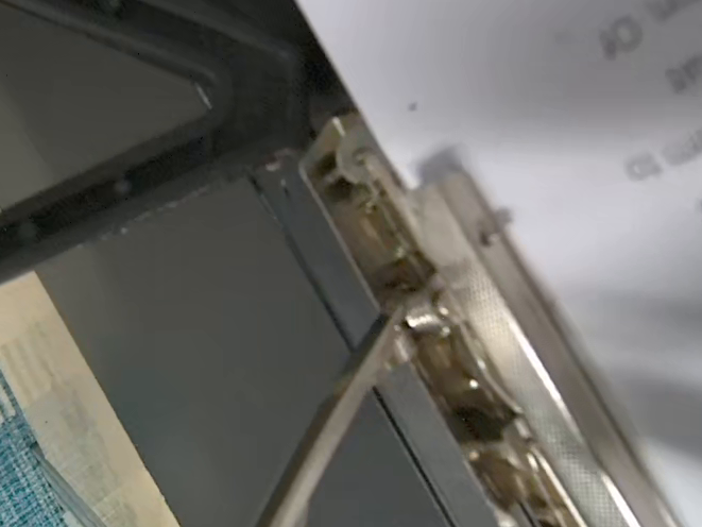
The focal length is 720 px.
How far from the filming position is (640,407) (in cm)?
10.6

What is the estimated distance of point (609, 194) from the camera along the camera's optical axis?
0.302ft

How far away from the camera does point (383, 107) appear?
111mm

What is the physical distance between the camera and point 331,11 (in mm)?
108

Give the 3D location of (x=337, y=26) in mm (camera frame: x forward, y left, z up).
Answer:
(109, 3, 34)

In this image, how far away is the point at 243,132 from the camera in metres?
0.120

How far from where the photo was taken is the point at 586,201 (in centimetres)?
9.5

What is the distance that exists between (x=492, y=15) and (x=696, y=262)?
0.036 meters

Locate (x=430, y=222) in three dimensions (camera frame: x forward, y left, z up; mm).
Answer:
(114, -11, 6)

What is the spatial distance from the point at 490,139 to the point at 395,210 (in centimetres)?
2.4

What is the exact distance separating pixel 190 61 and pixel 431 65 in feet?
0.132

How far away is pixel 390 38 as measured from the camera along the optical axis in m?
0.103

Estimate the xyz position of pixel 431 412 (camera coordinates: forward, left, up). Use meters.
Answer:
(0.143, -0.014, -0.027)

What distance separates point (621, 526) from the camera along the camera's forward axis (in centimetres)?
11.4

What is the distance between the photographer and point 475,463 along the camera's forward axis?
0.139m
